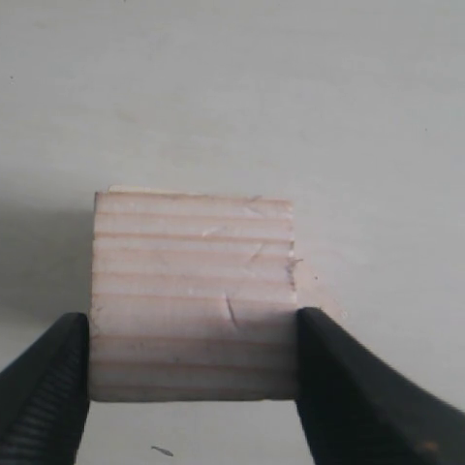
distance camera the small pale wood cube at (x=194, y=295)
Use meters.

0.109 m

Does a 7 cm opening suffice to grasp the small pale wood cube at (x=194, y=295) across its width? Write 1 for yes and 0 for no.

1

